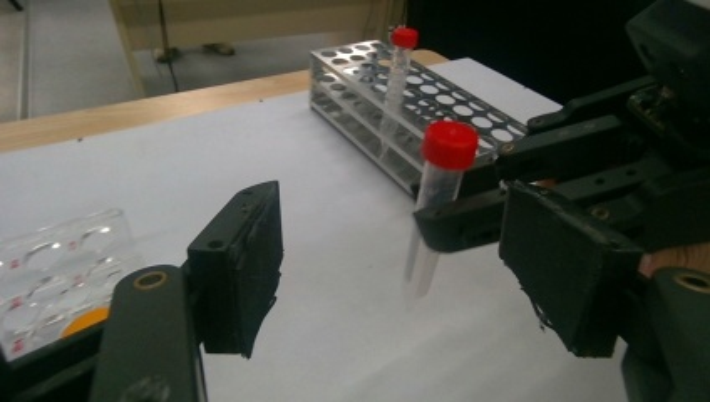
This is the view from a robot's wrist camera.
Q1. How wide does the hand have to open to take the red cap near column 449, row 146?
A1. 2.0 cm

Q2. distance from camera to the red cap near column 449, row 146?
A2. 13.6 cm

